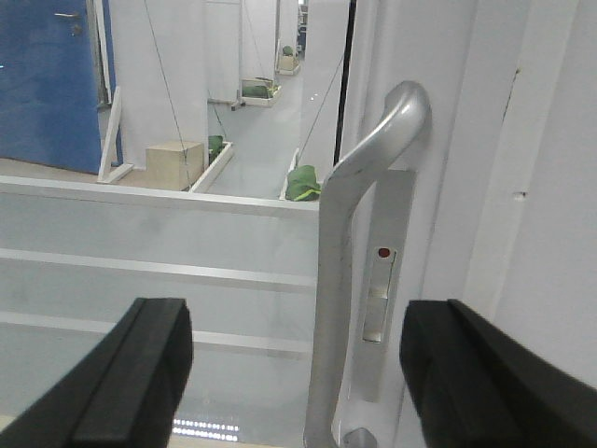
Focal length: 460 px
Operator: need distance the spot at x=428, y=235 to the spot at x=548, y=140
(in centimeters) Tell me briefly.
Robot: Around 10.3cm.
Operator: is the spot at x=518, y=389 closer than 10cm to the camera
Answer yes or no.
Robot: yes
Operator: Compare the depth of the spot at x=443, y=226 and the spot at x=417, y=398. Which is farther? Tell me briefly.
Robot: It's the spot at x=443, y=226.
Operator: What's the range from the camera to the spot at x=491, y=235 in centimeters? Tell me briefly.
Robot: 34.8cm, roughly.
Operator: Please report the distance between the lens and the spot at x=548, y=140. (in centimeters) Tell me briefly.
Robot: About 31.9cm.
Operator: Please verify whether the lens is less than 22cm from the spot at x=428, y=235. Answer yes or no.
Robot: no
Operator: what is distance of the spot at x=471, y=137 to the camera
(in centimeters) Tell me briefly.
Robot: Estimated at 32.0cm.
